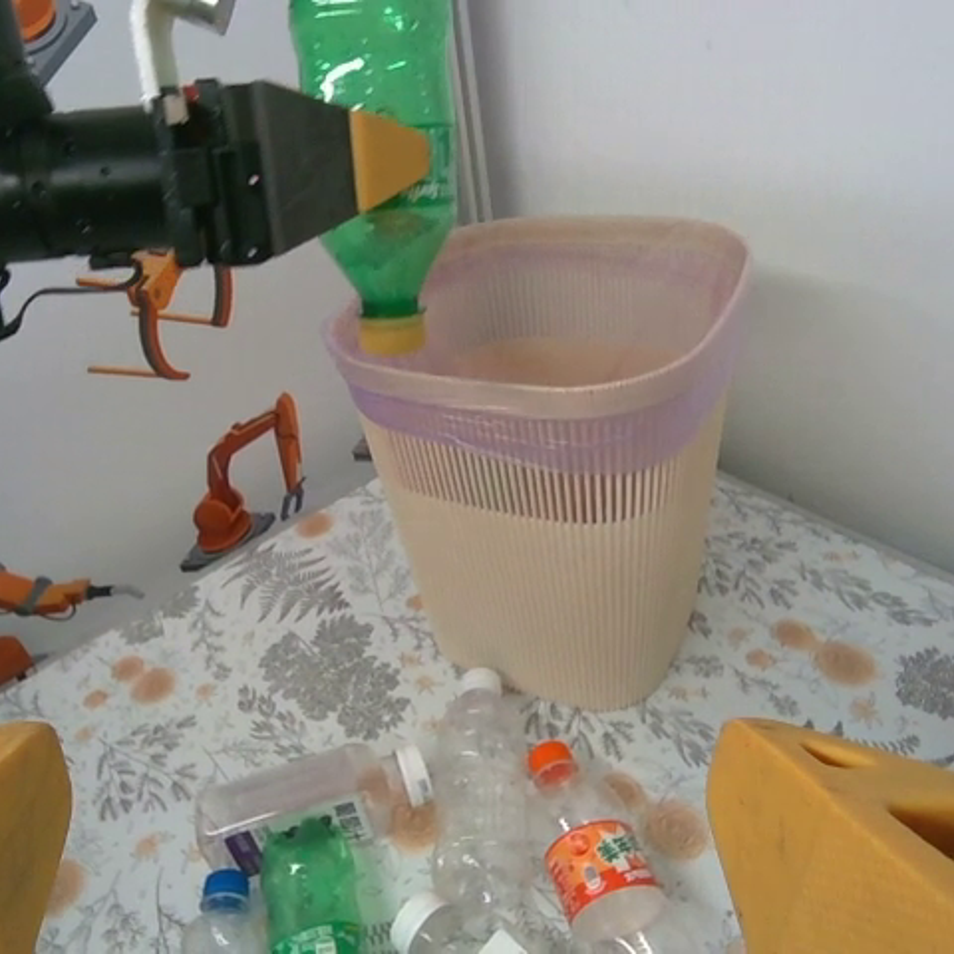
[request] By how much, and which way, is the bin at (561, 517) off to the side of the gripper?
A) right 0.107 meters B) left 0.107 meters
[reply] A
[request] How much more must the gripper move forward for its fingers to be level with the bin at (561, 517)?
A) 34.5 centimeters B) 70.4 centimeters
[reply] A
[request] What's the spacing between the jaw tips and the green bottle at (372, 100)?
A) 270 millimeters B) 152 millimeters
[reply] A
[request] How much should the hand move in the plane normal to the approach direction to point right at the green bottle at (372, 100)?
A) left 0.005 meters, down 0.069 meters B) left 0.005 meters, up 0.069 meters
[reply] B
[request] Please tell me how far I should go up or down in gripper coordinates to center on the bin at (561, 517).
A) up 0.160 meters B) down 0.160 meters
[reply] B
